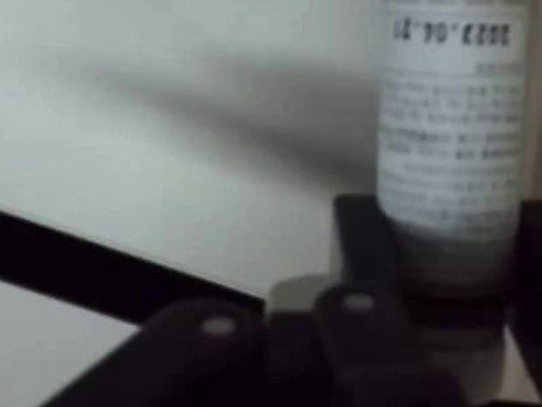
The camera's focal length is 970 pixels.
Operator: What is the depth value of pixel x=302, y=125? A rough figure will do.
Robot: 24 cm.
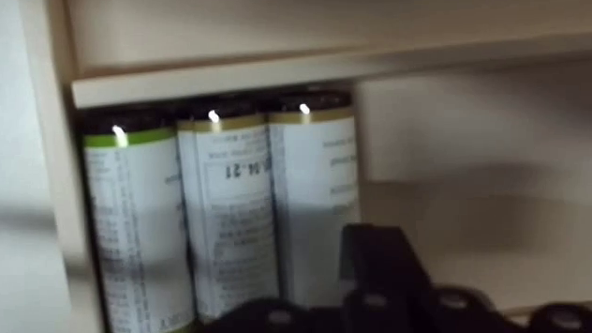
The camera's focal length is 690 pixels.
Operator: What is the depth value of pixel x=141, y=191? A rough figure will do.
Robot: 17 cm.
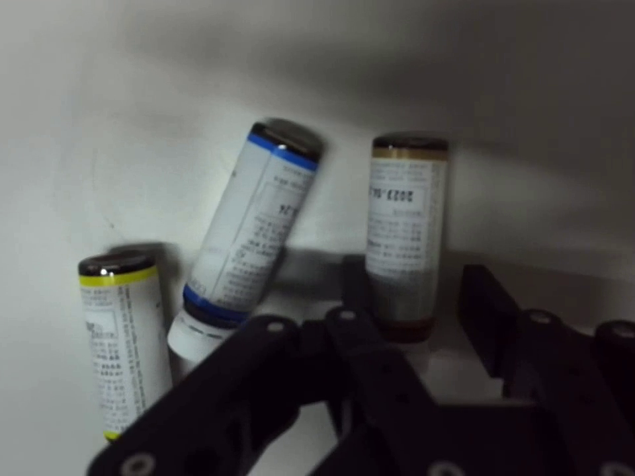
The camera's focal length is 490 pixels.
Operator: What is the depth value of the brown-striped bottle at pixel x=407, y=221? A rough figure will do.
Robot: 15 cm.
